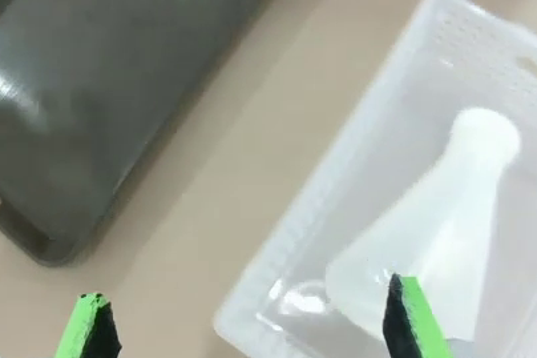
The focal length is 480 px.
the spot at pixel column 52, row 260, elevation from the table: 3.0 cm
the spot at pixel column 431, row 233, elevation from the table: 6.9 cm
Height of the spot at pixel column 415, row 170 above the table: 0.0 cm
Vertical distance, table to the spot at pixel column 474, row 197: 6.0 cm
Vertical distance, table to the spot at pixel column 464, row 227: 6.7 cm
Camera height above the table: 36.9 cm
